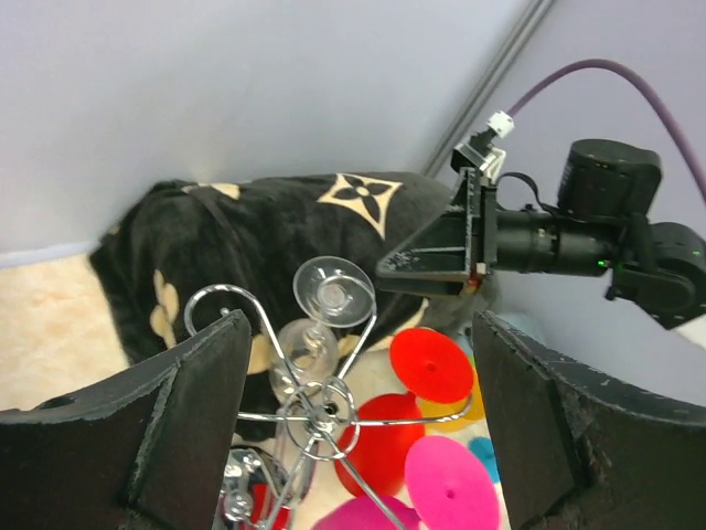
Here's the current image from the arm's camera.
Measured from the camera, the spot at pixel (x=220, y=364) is 118mm away.
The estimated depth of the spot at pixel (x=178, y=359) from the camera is 99mm.
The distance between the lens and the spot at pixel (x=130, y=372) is 93mm.
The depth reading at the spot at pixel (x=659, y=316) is 361mm.
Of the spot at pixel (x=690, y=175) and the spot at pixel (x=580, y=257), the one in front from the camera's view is the spot at pixel (x=580, y=257).
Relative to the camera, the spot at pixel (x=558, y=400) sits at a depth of 83mm.
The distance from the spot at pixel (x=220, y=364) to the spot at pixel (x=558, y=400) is 84mm.
